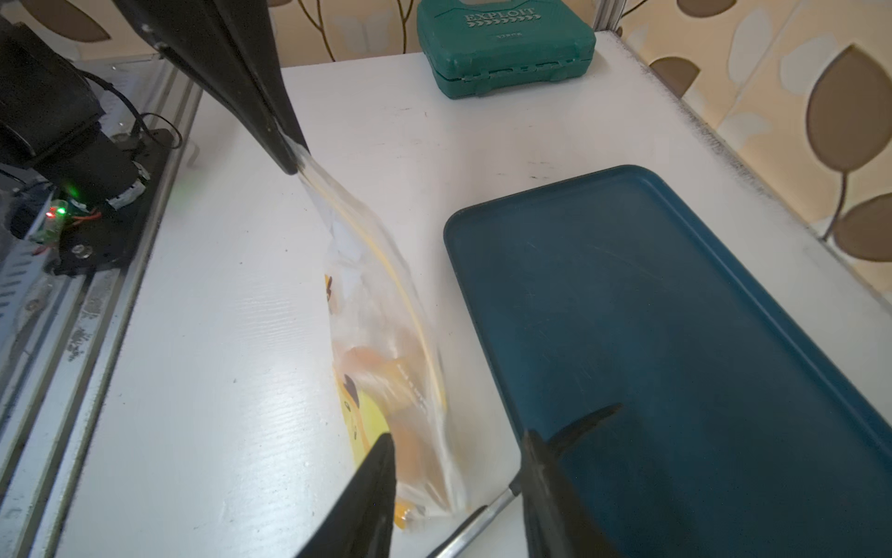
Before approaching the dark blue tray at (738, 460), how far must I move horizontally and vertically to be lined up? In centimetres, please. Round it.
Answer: right: 21 / down: 13
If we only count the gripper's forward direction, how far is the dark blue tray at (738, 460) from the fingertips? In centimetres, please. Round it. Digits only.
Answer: 9
